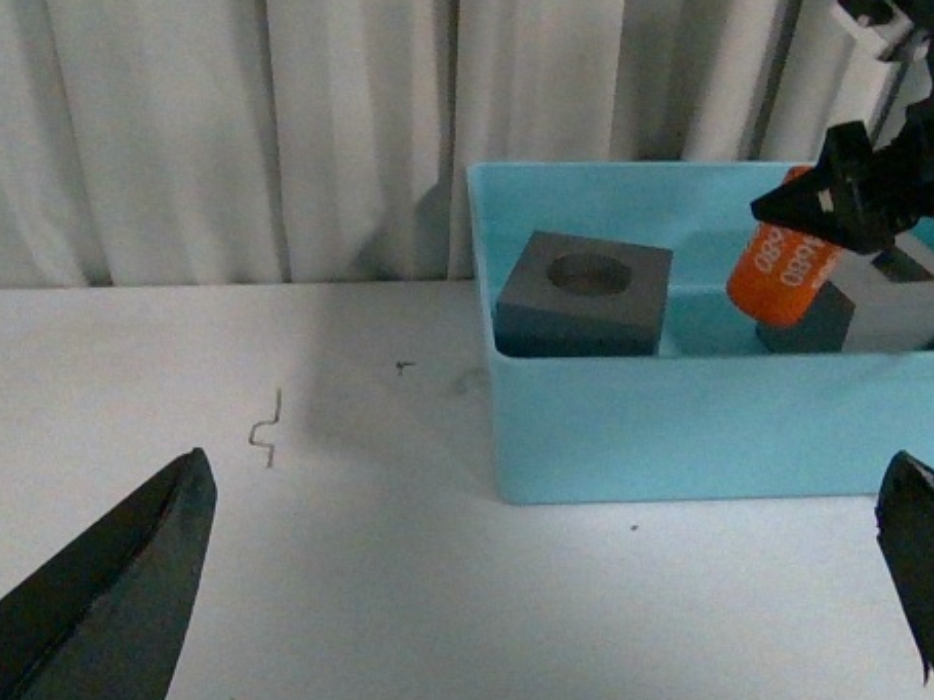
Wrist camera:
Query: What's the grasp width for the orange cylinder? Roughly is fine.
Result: 4 cm.
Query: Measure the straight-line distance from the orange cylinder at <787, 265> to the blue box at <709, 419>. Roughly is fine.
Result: 9 cm.
